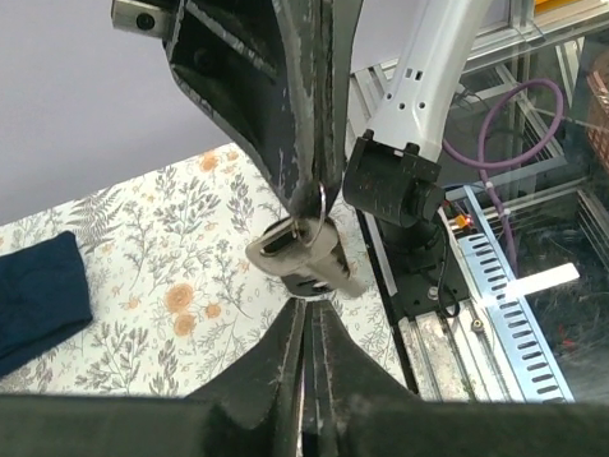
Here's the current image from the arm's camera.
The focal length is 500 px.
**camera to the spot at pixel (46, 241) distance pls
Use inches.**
28.1 inches

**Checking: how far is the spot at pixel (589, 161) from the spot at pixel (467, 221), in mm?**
155 millimetres

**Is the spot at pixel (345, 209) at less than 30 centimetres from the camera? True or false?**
false

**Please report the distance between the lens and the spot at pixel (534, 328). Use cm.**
47.4 centimetres

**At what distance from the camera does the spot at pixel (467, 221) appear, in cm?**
56.6 centimetres

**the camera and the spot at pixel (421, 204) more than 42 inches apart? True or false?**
false

